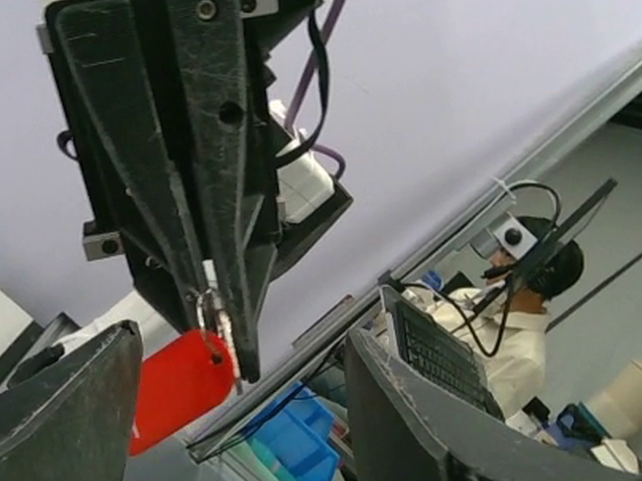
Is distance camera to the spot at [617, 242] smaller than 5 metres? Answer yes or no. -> Yes.
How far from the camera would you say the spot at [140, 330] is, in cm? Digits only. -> 59.1
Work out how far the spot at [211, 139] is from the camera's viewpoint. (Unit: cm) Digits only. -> 19.2
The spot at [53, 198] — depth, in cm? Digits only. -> 84.7
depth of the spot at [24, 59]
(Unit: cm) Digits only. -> 79.7
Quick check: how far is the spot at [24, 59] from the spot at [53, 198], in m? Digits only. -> 0.187
